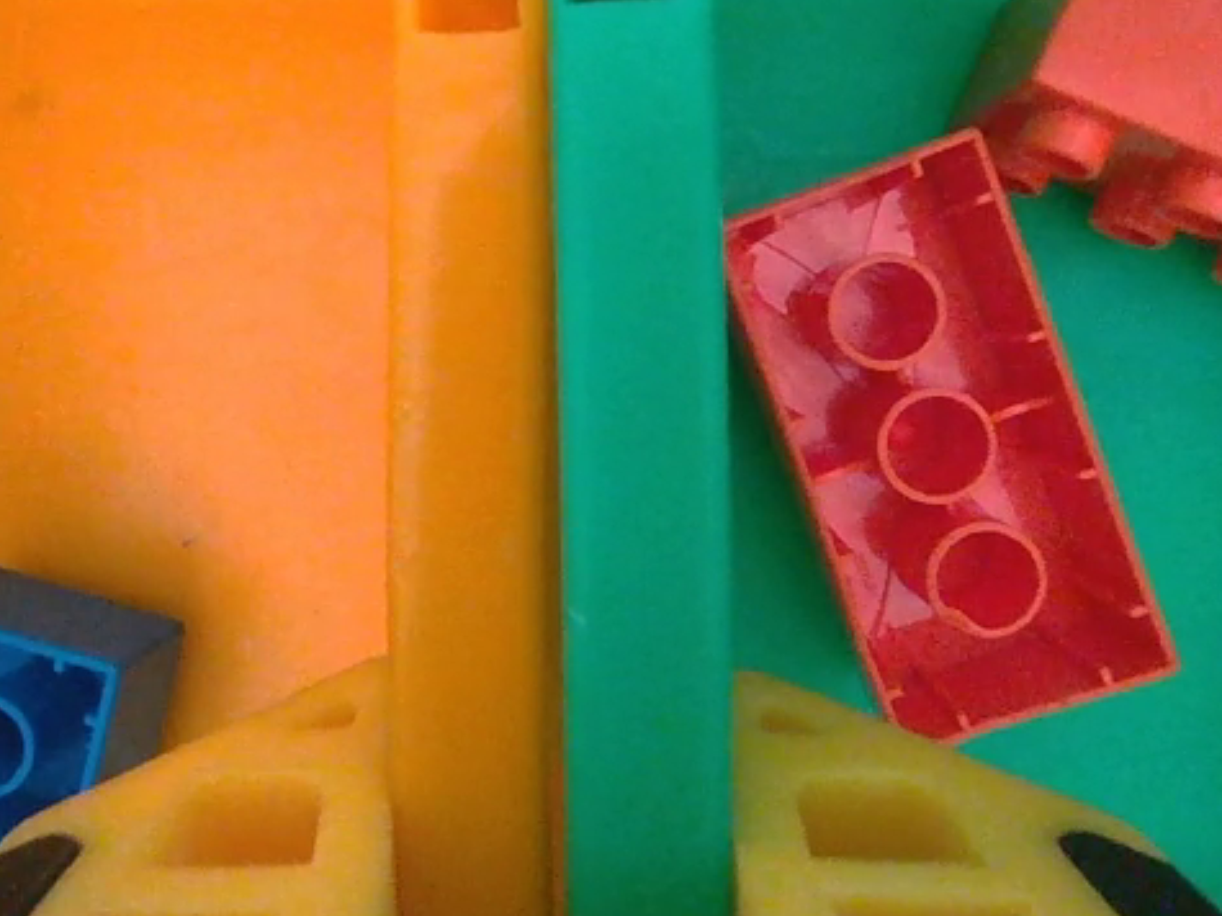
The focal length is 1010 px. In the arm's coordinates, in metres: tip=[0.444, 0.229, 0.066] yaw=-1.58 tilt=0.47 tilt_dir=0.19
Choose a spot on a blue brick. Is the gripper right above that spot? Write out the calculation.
Blue brick: at (9, 719)
Where the gripper would land: (562, 727)
Offset right in the picture ≈ -0.086 m
Offset up in the picture ≈ -0.018 m
Picture right, in the arm's axes = (cos(yaw), sin(yaw)) = (cos(-1.58), sin(-1.58)) = (-0.009, -1.000)
Picture up, in the arm's axes = (-sin(yaw), cos(yaw)) = (1.000, -0.009)
Move = offset right × picture right + offset up × picture up = -0.086 × (-0.009, -1.000) + (-0.018) × (1.000, -0.009) = (-0.017, 0.086) m
Goal = tip + move = (0.444, 0.229) + (-0.017, 0.086) = (0.427, 0.315) m
Distance to move = √((-0.017)² + 0.086²) = 0.088 m
Lined up (within 0.02 m)? 0.088 ≥ 0.02, so no
